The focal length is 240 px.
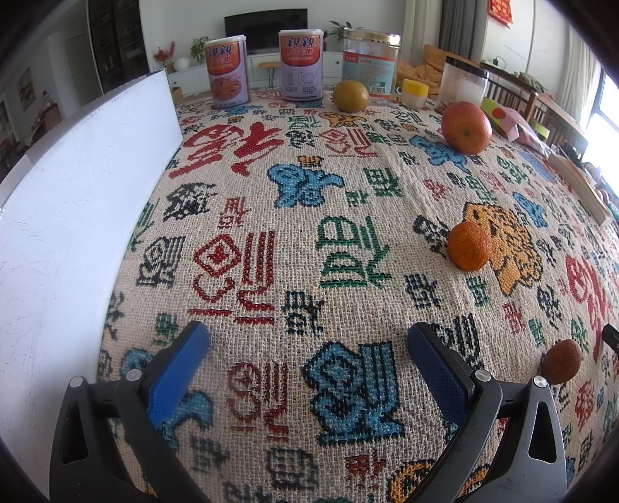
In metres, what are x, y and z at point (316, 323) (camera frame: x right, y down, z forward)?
(0.005, 0.034, 0.117)

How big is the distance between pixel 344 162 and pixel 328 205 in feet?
0.206

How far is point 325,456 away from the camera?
0.254 feet

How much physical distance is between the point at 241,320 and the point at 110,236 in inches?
4.51

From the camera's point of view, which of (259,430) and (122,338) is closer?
(259,430)

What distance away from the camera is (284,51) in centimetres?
24.9

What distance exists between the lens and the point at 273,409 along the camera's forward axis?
9.1cm

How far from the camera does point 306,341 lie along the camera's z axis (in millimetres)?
111

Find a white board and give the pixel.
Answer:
[70, 217]

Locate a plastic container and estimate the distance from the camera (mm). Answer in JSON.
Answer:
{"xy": [462, 83], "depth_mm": 263}

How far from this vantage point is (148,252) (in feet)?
0.475

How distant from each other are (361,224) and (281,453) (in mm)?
143

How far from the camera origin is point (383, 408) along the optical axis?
0.091 m

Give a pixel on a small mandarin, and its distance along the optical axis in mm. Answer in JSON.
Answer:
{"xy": [469, 246], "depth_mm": 122}

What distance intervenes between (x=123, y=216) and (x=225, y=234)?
88 millimetres

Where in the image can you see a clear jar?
(371, 64)

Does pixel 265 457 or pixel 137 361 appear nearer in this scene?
pixel 265 457

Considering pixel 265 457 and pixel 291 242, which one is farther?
pixel 291 242

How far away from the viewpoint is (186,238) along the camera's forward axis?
0.150m

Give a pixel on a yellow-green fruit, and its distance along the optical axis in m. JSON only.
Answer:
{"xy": [350, 96], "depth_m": 0.262}

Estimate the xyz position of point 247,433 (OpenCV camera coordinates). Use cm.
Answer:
(-2.7, 8.0, 8.4)

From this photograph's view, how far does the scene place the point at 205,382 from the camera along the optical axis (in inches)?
3.84

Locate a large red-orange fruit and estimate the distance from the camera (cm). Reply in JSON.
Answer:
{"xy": [466, 128], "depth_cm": 20.1}
